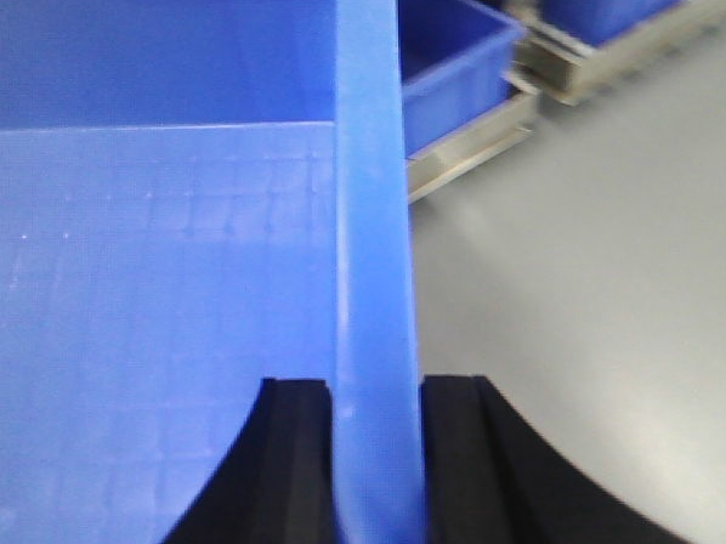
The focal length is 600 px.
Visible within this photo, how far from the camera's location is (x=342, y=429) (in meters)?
0.11

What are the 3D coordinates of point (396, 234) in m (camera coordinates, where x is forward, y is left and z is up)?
(0.113, -0.006, 0.007)

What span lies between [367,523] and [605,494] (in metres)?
0.04

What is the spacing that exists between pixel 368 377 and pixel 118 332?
21.2 cm

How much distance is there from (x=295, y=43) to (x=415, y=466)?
0.783 ft

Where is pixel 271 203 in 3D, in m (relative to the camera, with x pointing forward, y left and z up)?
(0.301, 0.046, 0.035)

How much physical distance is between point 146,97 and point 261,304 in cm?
11.8

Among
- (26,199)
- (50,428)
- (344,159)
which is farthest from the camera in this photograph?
(26,199)

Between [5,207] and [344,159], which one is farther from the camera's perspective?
[5,207]

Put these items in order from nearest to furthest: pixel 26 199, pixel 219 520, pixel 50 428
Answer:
1. pixel 219 520
2. pixel 50 428
3. pixel 26 199

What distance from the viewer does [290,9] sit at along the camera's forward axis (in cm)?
28.3

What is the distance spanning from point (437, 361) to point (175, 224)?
3.512 feet

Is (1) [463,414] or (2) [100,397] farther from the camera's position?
(2) [100,397]

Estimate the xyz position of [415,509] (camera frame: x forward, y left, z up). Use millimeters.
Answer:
(103, -9, -40)

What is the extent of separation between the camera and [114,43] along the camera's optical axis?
11.46 inches

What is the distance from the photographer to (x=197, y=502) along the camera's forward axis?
3.21 inches

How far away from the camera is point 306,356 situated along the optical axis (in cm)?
29.5

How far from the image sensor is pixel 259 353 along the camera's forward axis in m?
0.27

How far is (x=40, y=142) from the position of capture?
1.034ft

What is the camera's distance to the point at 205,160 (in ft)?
0.99

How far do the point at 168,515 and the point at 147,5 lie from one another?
0.23m

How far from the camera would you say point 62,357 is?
275 millimetres

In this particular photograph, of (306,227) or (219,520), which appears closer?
(219,520)
